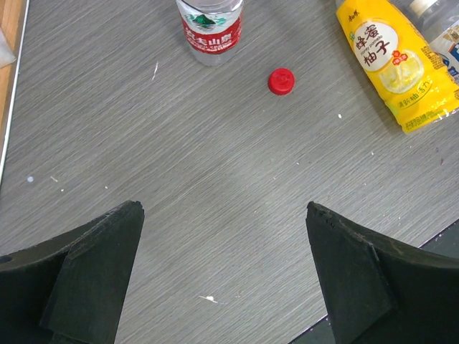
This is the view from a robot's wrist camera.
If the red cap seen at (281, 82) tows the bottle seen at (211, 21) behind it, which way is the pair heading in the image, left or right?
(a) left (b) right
b
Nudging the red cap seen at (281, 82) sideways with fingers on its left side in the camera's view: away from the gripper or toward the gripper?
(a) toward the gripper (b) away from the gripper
b
